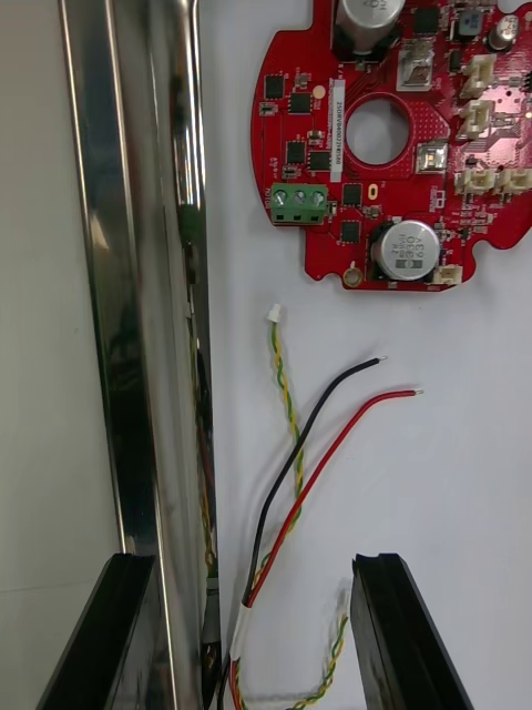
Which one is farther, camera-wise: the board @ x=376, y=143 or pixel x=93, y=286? the board @ x=376, y=143
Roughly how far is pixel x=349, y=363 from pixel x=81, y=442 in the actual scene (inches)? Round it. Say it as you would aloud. four inches
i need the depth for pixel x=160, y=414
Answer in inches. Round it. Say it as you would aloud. five inches
